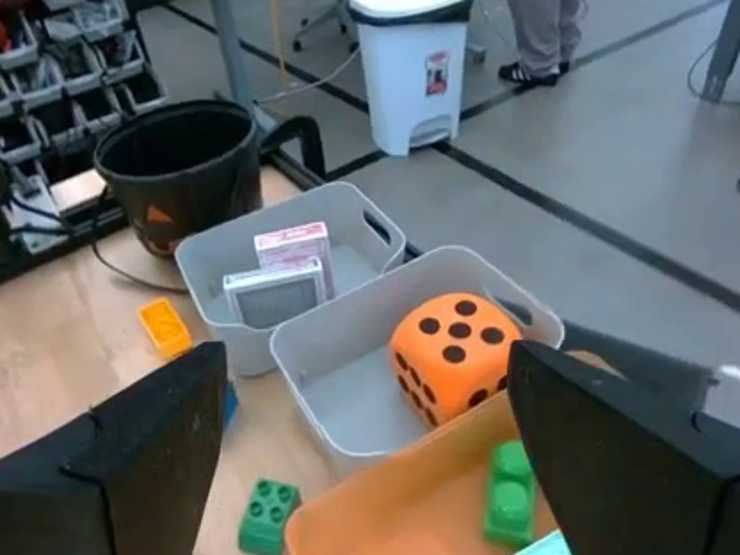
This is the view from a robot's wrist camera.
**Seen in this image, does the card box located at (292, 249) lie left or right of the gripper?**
left

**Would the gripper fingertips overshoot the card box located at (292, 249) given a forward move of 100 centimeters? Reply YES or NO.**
YES

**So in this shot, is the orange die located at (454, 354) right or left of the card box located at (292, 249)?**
right

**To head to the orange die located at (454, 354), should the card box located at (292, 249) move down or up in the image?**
down

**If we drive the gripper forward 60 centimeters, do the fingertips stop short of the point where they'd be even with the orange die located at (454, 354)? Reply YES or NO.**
NO

